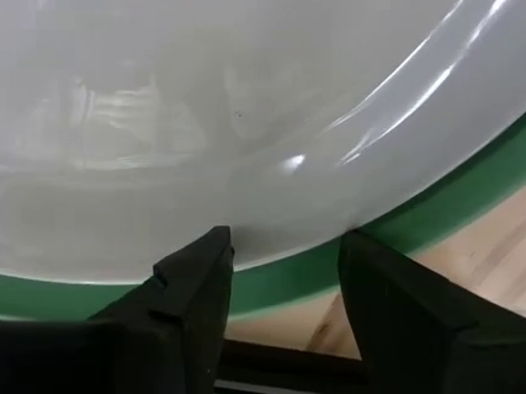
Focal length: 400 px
Swinging the camera left or right would put the white plate seen at column 105, row 100 closer to the centre of view. Which is it?
left
Suppose the robot wants the white plate seen at column 105, row 100 dead centre in its view. Should it rotate the camera left or right?
left
